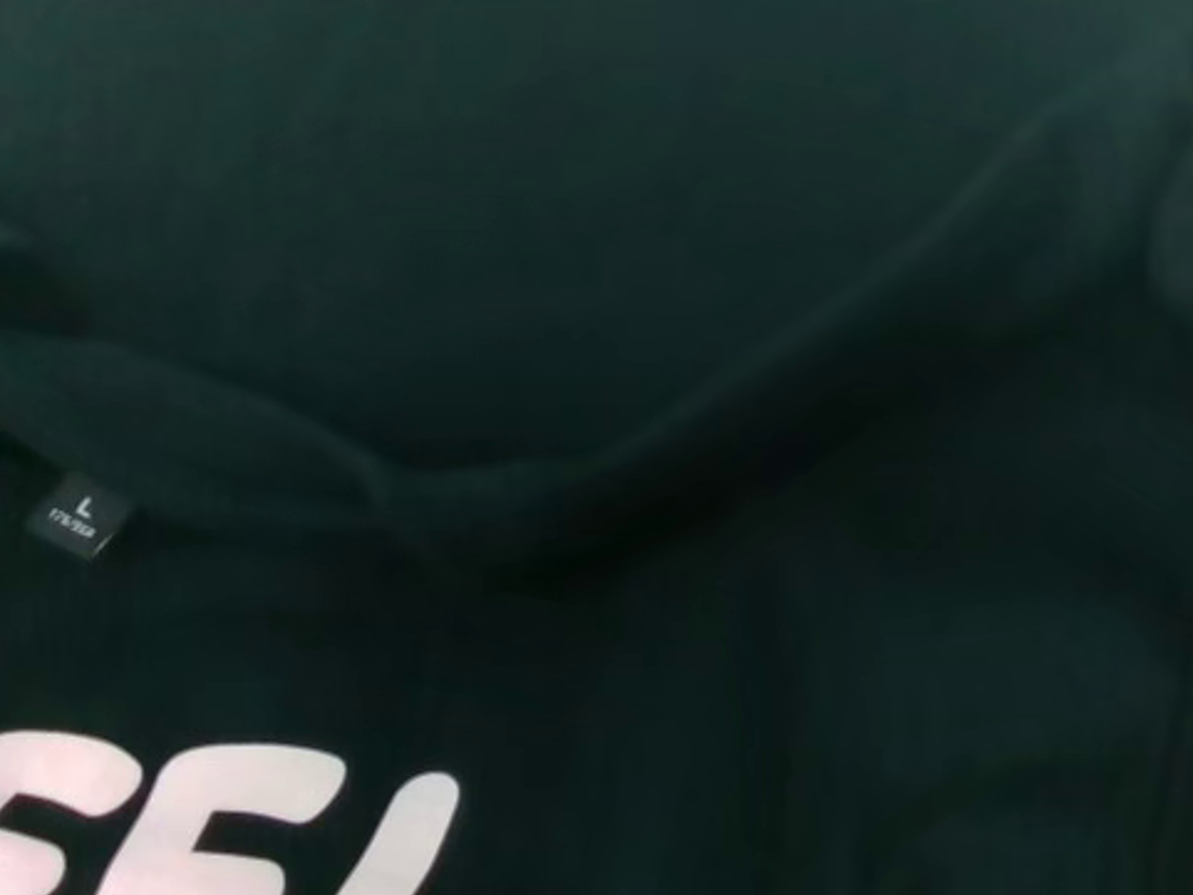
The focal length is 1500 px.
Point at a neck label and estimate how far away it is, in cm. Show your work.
Pixel: (78, 514)
Edge pixels: (59, 547), (100, 485)
Size in the image = √((100 − 59)² + (547 − 485)²) = 74 px
True size ≈ 1.4 cm
Distance = focal length × true size ÷ size in the image = 1500 × 1.4 ÷ 74 = 28.4 cm
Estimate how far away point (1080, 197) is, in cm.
25.8
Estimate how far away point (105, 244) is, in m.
0.360
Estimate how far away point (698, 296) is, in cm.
30.1
